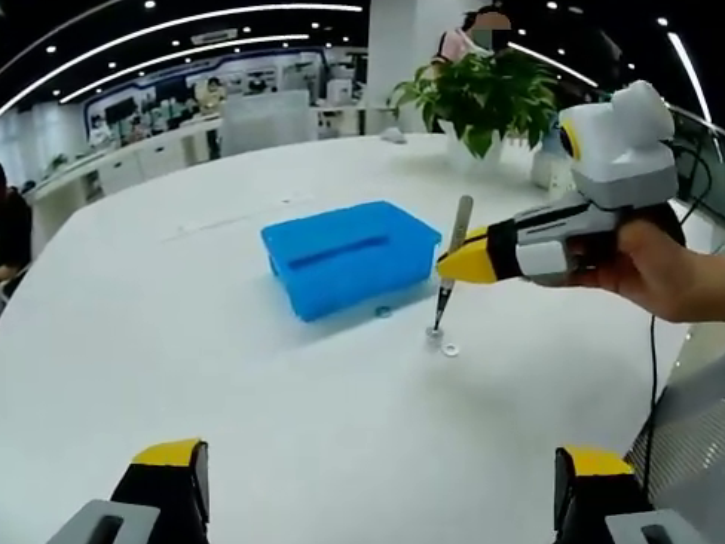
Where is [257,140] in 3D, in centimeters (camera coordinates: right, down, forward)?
(-53.1, -66.4, 141.6)

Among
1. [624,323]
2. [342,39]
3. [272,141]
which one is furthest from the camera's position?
[342,39]

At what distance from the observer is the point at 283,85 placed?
14.673 ft

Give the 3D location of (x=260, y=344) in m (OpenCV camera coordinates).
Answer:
(-0.094, 0.065, 0.271)

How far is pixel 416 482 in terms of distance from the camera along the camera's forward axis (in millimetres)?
166

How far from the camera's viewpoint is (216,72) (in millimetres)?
3973

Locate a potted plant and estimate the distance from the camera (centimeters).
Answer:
(485, 95), 51.5 centimeters

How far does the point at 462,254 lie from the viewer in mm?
206

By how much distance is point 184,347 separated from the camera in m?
0.27

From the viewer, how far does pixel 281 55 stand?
4.28m

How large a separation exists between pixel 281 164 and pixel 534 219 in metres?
0.73

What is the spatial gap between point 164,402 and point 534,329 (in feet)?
1.16

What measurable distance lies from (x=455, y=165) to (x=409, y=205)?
299 millimetres

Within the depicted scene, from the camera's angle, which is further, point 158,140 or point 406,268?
point 158,140

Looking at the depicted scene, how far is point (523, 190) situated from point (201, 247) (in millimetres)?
668

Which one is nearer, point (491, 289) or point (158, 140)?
point (491, 289)

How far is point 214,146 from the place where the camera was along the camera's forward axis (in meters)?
3.29

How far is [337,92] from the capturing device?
9.443ft
